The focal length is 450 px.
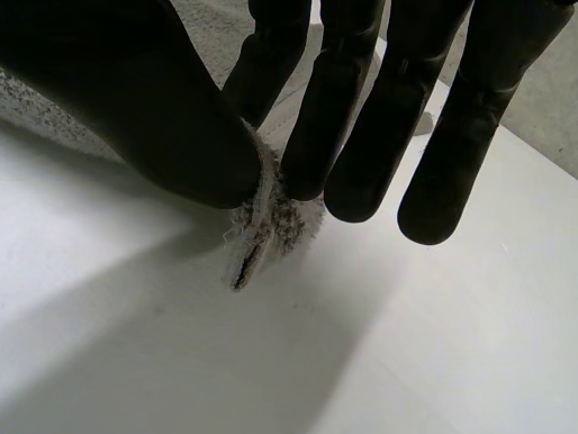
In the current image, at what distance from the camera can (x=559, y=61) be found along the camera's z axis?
567 millimetres

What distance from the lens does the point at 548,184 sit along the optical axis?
540mm

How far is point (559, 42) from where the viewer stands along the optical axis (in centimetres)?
56.1

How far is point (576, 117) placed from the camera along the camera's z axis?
1.895 feet

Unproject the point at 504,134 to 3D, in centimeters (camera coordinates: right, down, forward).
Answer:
(28.5, -10.9, 58.8)

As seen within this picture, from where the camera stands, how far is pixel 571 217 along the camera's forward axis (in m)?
0.511

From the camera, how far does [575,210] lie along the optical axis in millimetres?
524

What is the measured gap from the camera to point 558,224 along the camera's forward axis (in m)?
0.487

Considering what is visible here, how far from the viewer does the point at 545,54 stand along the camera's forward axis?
57.2 cm

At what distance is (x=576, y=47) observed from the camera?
0.554 metres

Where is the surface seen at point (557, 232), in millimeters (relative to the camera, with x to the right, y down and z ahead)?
(289, 16, 475)

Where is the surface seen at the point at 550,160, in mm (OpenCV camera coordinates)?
(355, -77, 600)
